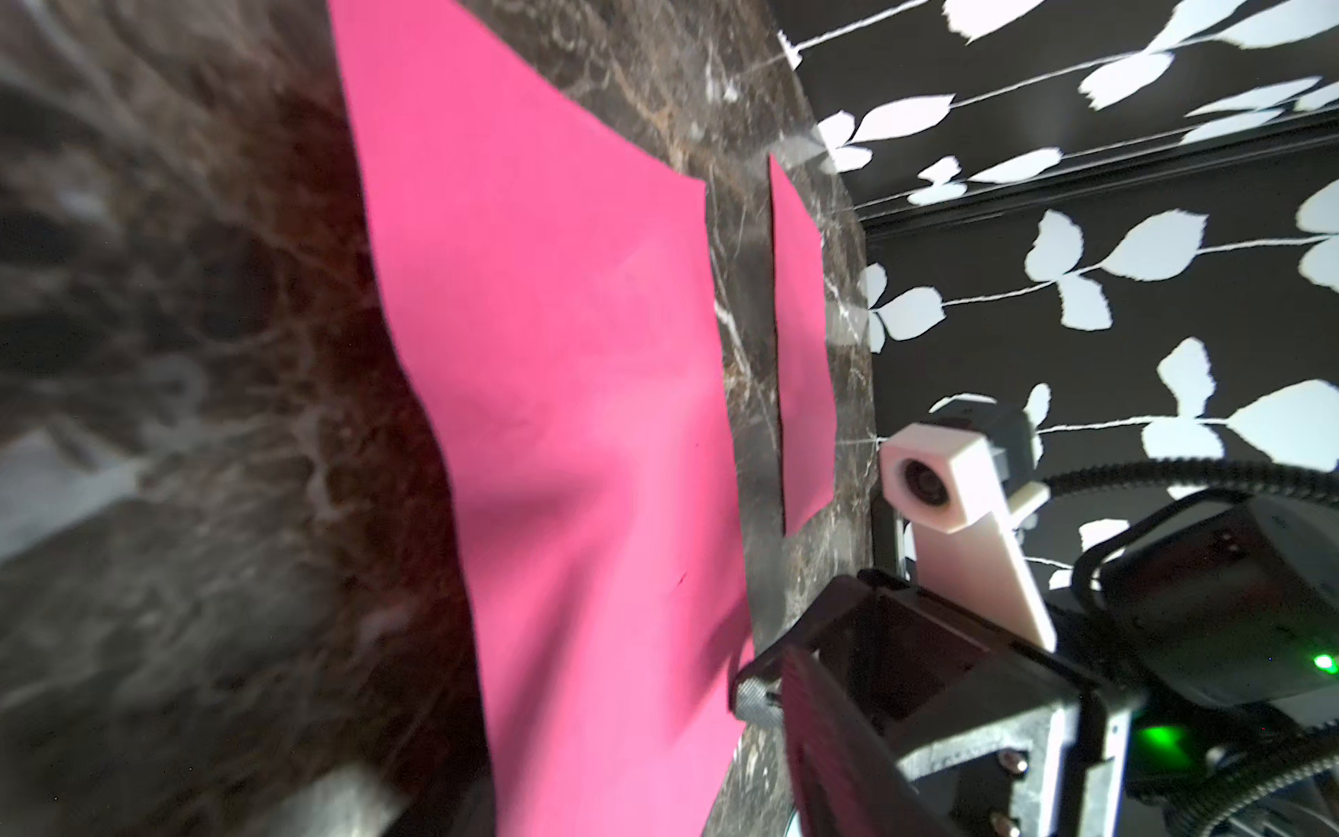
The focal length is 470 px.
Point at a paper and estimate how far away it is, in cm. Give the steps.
Location: (797, 239)
Endpoints: (799, 194), (812, 516)
Size in pixels = √((812 − 799)² + (516 − 194)²) = 322 px
True size ≈ 21.4 cm
Distance = focal length × true size / size in pixels = 470 × 21.4 / 322 = 31.2 cm
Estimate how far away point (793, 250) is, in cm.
31.5
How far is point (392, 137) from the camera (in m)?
0.07
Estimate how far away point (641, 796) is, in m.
0.13
